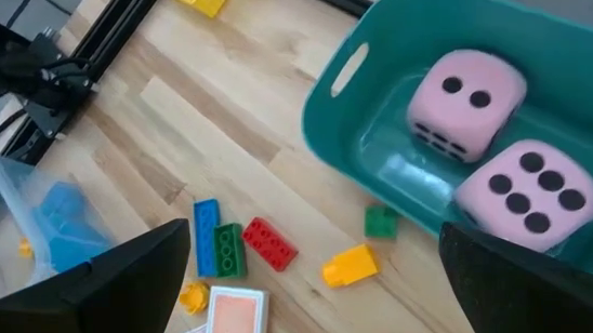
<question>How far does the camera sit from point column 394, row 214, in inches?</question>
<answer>14.9</answer>
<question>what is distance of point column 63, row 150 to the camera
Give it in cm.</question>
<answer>60.0</answer>
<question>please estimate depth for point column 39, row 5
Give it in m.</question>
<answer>2.142</answer>
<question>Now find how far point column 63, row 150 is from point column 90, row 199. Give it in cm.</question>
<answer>12.4</answer>
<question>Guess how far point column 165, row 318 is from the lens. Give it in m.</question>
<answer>0.088</answer>
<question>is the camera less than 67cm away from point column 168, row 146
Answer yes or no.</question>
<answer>Yes.</answer>
